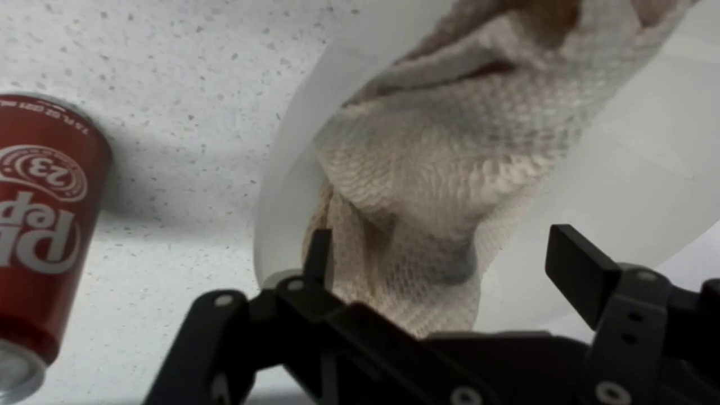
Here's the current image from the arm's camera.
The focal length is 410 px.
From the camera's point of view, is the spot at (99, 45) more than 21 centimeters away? no
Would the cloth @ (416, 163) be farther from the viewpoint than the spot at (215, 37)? no
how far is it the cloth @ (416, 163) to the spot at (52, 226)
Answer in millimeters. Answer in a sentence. The cloth @ (416, 163) and the spot at (52, 226) are 124 millimeters apart.
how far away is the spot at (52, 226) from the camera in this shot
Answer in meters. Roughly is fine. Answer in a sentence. The spot at (52, 226) has a depth from the camera of 0.14 meters.
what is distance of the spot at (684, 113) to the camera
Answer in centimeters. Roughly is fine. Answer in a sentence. From where the picture was taken, the spot at (684, 113) is about 18 centimeters away.
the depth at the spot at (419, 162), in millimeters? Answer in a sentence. The spot at (419, 162) appears at a camera distance of 136 millimeters.
